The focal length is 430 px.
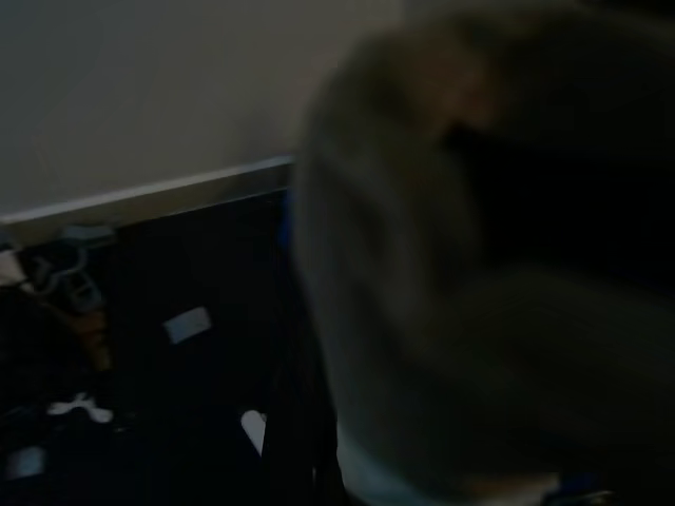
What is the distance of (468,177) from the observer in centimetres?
8.8

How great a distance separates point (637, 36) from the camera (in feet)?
0.28

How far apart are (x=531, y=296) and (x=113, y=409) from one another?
0.70m

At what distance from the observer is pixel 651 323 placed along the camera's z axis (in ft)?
0.26

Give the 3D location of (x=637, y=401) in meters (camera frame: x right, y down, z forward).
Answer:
(0.058, 0.030, 0.084)

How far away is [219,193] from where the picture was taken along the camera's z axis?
0.80 meters

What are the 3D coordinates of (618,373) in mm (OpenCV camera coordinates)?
(54, 24, 84)

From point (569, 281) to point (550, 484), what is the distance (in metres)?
0.04

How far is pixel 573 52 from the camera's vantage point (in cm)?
8.8

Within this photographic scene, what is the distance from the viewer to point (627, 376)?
0.275 feet

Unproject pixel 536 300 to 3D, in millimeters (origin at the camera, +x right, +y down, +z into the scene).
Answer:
(37, 10, 84)

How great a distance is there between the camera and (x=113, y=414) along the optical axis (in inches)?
24.54

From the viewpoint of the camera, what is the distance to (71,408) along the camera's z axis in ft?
1.98

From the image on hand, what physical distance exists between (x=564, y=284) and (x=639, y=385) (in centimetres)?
2.5

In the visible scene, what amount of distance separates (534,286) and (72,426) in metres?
0.71

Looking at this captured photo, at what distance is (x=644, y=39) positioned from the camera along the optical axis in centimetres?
8.5
